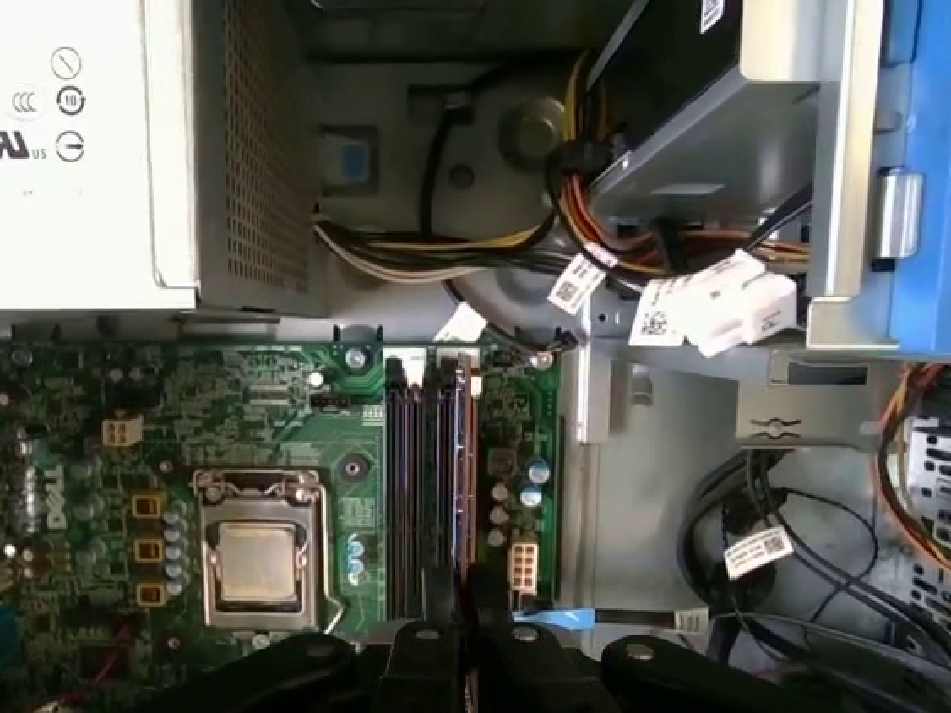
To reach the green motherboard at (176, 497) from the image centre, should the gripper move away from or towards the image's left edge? Towards
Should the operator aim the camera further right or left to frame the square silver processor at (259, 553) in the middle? Left
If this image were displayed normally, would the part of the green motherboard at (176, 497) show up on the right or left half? Left
